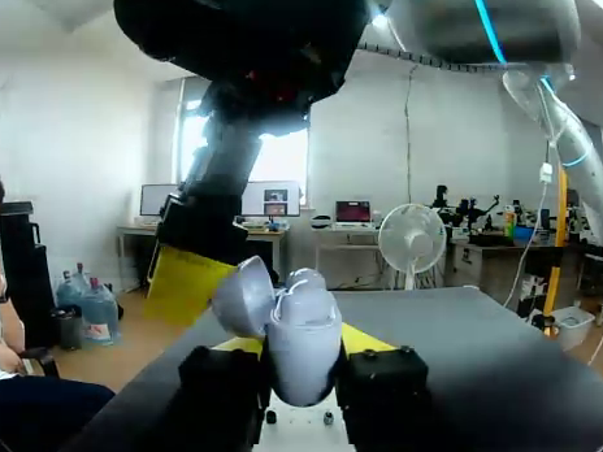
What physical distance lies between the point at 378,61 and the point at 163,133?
2699 millimetres

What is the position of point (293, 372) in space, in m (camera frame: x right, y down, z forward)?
(-0.003, 0.045, 0.075)

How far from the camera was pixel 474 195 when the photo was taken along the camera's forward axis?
257.9cm

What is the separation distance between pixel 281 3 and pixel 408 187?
287.3 cm

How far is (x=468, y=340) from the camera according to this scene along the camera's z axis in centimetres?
38.2

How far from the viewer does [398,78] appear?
2.618 metres

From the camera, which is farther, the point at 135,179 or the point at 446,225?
the point at 135,179

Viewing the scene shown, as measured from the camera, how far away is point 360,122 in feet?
8.974

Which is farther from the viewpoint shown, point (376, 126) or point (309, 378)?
point (376, 126)

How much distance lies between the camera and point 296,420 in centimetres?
23.7

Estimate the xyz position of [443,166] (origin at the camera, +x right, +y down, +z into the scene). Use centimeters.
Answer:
(154.1, -63.6, 263.3)

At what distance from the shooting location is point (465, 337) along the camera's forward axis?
395mm

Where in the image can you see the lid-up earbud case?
[300,321]

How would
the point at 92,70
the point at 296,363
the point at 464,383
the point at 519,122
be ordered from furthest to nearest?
the point at 519,122 > the point at 92,70 > the point at 464,383 > the point at 296,363

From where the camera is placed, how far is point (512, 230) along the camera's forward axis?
142.8cm

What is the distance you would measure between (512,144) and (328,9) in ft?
11.586

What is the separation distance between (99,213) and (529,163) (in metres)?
4.749

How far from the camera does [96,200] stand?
6.737 ft
